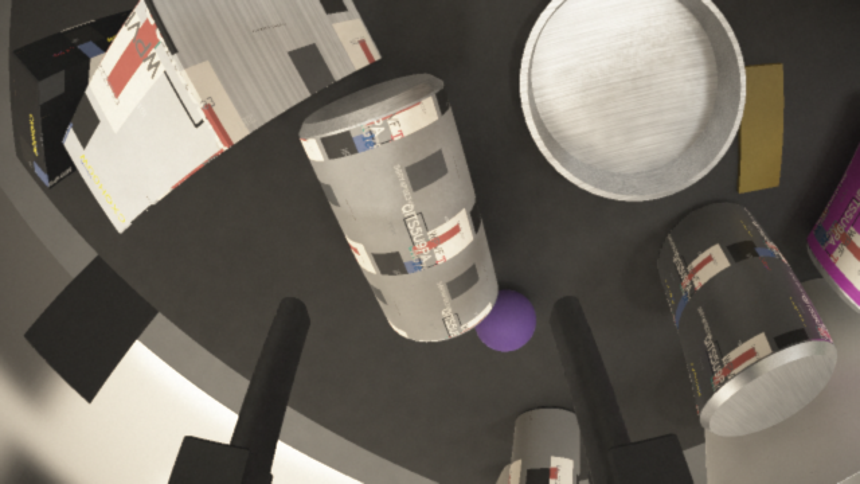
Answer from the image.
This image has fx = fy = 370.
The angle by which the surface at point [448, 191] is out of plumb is 32 deg.
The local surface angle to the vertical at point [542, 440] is 0 deg.
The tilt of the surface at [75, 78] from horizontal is 90 deg.
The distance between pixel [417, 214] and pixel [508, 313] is 10 centimeters.
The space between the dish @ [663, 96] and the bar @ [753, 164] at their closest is 1 centimeter.
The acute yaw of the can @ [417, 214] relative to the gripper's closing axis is 73 deg.
